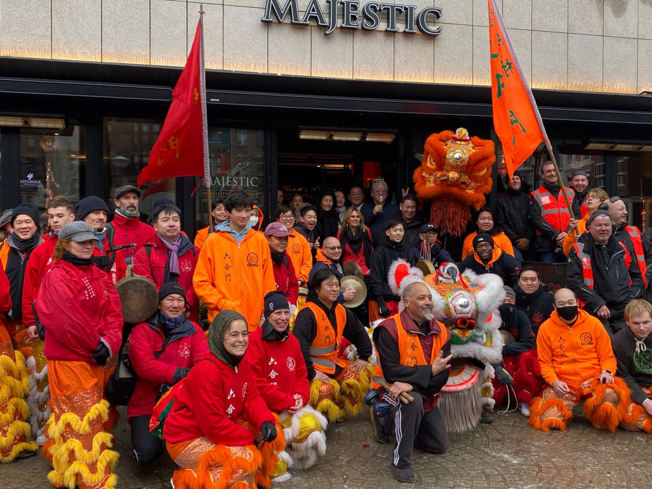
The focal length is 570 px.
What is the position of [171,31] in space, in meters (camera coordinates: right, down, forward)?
(-2.22, -3.06, 8.20)

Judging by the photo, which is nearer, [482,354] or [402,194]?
[482,354]

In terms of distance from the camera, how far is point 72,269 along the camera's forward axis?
12.9 feet

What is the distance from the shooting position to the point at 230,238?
5.23 meters

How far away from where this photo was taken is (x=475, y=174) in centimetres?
769

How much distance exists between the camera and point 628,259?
6263mm

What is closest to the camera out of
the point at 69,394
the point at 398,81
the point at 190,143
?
the point at 69,394

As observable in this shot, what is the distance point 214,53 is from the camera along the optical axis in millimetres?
8354

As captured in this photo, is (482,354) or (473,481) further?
(482,354)

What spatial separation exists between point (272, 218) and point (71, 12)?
4025mm

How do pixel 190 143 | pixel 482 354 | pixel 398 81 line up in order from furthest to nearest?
pixel 398 81 → pixel 190 143 → pixel 482 354

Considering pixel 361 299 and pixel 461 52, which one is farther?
pixel 461 52

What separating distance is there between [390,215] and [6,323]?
5.02m

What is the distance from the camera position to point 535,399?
5.47m

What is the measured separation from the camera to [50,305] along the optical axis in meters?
3.84

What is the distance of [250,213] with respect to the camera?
5297 millimetres

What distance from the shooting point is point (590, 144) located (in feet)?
32.3

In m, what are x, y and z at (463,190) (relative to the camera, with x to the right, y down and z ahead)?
(1.83, -0.72, 7.71)

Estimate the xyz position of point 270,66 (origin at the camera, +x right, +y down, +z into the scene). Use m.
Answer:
(-0.84, -2.68, 8.59)

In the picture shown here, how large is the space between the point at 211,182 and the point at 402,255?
11.2 feet

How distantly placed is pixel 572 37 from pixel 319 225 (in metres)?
5.42

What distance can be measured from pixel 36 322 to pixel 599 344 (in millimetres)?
4810

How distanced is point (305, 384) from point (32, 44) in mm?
6302
